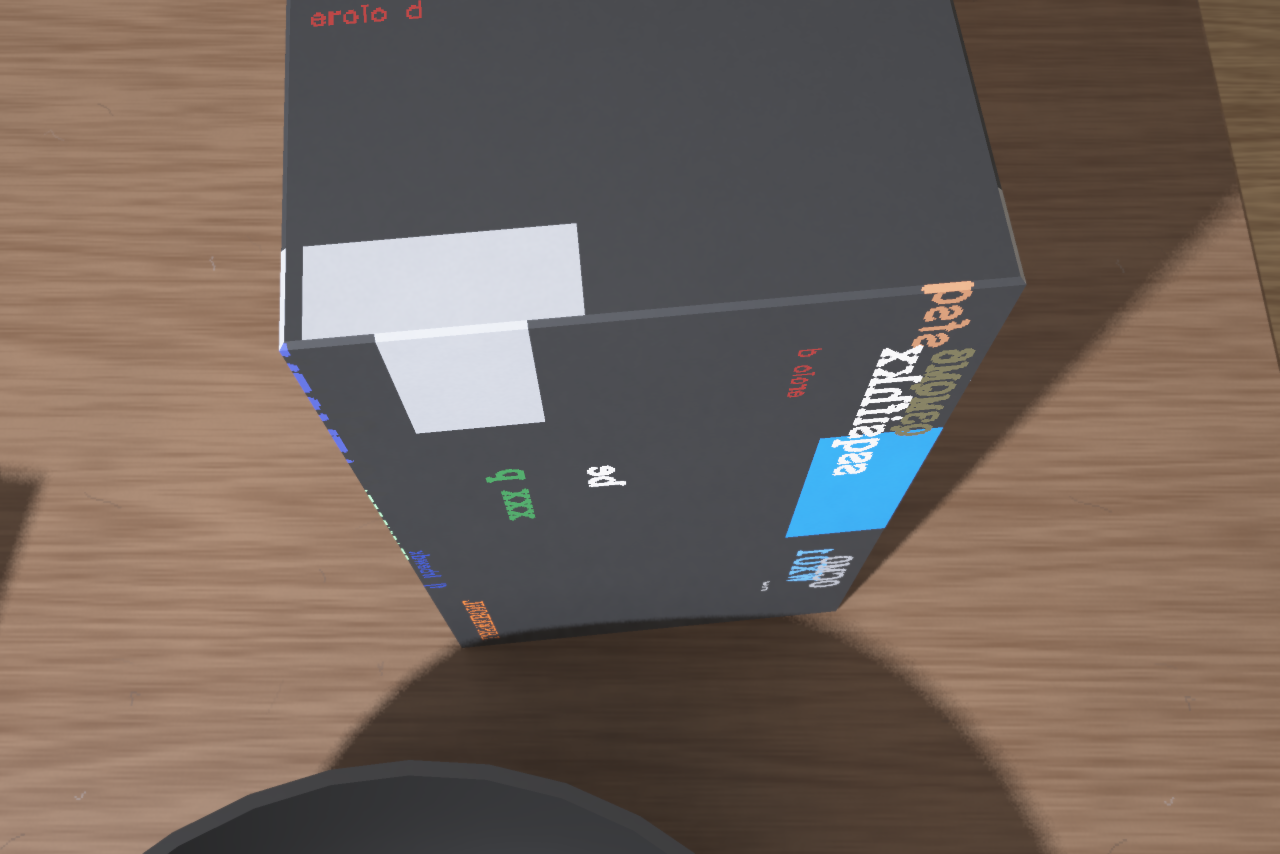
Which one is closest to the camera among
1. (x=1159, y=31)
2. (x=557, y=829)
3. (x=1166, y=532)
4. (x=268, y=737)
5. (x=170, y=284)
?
(x=557, y=829)

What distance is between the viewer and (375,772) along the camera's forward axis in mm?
241

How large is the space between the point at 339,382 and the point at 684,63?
64mm

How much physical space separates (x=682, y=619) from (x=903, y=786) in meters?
0.07

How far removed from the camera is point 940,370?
17.5 cm

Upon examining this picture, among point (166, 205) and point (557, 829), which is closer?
point (557, 829)

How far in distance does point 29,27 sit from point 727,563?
0.949 ft

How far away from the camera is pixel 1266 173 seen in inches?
50.02

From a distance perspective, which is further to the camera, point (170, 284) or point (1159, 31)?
point (1159, 31)

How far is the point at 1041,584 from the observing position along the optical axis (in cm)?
30.8

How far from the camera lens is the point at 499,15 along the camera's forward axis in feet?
0.56

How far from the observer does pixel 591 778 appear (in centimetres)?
28.9

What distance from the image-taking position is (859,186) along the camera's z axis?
6.23 inches

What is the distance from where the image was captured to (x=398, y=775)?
24.1 centimetres

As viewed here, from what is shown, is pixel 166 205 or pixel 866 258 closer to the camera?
pixel 866 258

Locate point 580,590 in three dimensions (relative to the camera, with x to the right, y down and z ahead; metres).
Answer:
(-0.013, 0.036, 0.264)

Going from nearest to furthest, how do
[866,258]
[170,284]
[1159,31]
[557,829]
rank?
1. [866,258]
2. [557,829]
3. [170,284]
4. [1159,31]

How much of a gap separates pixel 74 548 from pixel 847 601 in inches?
7.86

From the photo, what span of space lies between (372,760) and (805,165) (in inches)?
7.68

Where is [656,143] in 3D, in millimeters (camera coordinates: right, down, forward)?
(2, -38, 161)

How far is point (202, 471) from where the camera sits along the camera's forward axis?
321 millimetres

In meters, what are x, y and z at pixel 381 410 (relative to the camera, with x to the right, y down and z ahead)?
(-0.036, -0.002, 0.169)

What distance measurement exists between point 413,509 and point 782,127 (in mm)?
91
